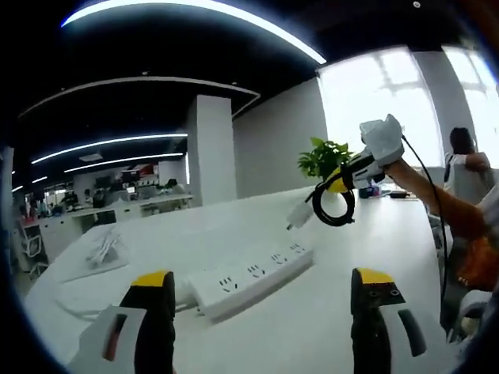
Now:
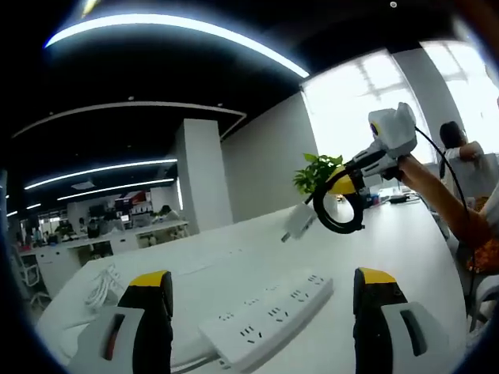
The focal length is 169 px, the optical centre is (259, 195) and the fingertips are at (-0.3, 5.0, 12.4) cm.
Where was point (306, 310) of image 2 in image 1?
[282, 271]
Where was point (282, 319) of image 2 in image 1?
[258, 275]
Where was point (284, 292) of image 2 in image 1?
[266, 253]
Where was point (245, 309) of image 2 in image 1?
[227, 264]
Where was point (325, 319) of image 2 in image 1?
[300, 285]
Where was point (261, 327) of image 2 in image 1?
[239, 280]
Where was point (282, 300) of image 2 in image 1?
[262, 260]
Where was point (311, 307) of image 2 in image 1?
[289, 270]
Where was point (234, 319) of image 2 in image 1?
[217, 271]
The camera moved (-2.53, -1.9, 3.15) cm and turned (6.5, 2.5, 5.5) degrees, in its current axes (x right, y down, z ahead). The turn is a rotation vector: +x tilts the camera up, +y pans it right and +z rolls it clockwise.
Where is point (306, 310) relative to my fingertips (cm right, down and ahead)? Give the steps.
In image 1: (282, 271)
Lens distortion: too large to triangulate
Estimated depth ≈ 17.3 cm
Right of the camera ≈ 6.0 cm
Down from the camera ≈ 14.8 cm
From the fingertips = (right, down, depth) - fingertips = (6.0, 14.8, 17.3) - (-0.3, 5.0, 12.4) = (6.3, 9.8, 4.9) cm
Between the fingers? no
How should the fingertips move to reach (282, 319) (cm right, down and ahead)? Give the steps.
In image 1: (258, 275)
Lens distortion: too large to triangulate
Estimated depth ≈ 15.9 cm
Right of the camera ≈ 2.8 cm
Down from the camera ≈ 14.7 cm
From the fingertips = (right, down, depth) - fingertips = (2.8, 14.7, 15.9) - (-0.3, 5.0, 12.4) = (3.1, 9.7, 3.5) cm
Between the fingers? no
